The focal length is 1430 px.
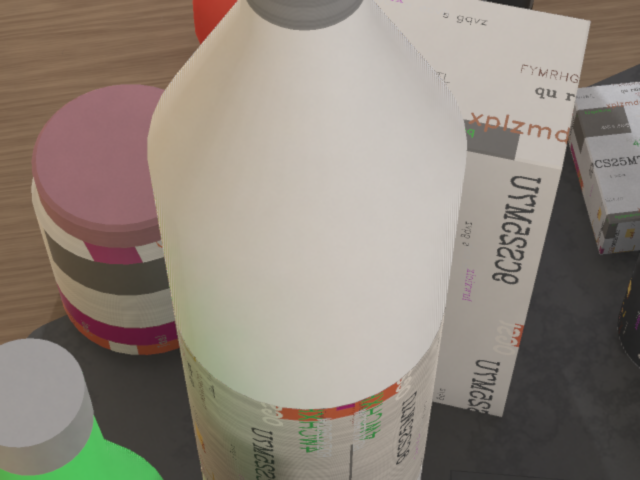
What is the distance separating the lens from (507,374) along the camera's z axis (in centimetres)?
57.2

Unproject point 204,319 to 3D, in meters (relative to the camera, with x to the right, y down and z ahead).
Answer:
(-0.033, 0.023, 0.413)

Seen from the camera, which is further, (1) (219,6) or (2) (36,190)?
(1) (219,6)

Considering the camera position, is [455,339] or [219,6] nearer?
[455,339]

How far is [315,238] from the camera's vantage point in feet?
1.198

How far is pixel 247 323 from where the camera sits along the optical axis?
1.305 ft

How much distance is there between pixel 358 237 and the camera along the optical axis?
367 mm

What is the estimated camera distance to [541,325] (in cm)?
62.9

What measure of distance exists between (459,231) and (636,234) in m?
0.168

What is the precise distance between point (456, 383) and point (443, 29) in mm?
168

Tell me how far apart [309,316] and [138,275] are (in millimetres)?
185

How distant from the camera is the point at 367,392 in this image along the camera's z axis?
0.435 m

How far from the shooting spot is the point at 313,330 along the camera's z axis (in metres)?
0.395

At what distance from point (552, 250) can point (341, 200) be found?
306mm

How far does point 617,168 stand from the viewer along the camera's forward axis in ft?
2.106

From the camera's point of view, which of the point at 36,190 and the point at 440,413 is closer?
the point at 36,190

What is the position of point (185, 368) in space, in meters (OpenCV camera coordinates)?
(-0.045, 0.043, 0.474)

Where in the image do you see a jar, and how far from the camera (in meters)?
(105, 219), 0.540 meters
